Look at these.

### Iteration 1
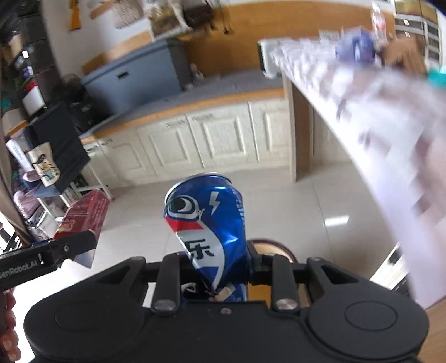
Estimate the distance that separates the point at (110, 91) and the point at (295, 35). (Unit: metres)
1.357 m
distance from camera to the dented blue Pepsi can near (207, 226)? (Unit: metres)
0.104 m
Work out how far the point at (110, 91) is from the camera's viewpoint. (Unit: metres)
1.136 m

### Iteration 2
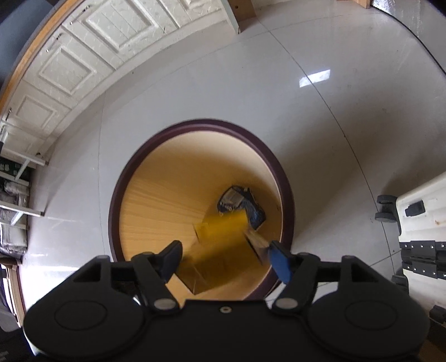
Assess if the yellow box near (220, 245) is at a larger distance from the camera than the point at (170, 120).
no
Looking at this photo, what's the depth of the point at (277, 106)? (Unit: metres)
0.485 m
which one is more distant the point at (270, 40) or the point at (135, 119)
the point at (135, 119)

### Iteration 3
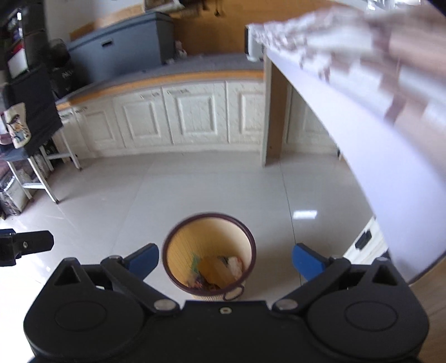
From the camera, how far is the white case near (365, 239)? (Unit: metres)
0.299 m
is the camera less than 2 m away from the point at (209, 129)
yes
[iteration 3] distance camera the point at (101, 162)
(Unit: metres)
1.281 m
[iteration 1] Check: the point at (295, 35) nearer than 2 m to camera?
yes
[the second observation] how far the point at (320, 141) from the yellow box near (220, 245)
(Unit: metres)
0.409 m
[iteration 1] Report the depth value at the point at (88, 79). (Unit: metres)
1.058 m
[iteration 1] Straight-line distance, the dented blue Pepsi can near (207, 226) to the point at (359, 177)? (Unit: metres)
1.213 m
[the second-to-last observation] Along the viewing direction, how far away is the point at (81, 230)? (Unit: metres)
0.650 m
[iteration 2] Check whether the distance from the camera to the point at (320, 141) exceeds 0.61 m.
no
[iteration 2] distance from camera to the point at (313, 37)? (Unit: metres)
0.494 m
